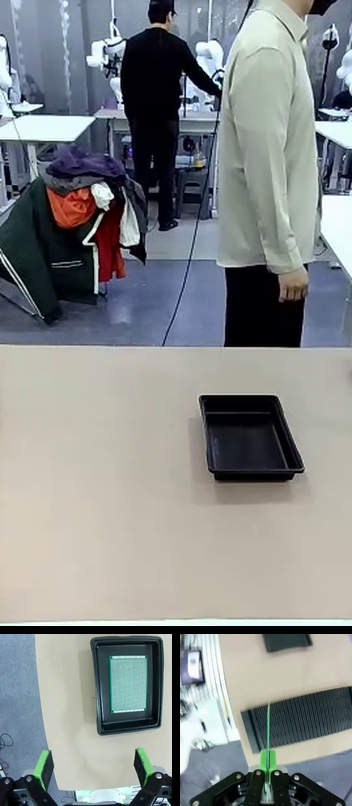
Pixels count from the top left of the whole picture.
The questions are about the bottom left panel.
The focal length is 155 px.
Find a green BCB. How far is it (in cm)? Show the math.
Pixel: (128, 684)
Edge pixels: (128, 655), (128, 711)
Span in pixels = 711 - 655 = 56 px
Physical span: about 11.9 cm
Distance = focal length * physical span / span in pixels = 155 * 11.9 / 56 = 32.9 cm
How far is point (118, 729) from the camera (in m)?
0.316
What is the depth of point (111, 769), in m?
0.381
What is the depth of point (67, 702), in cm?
32.1
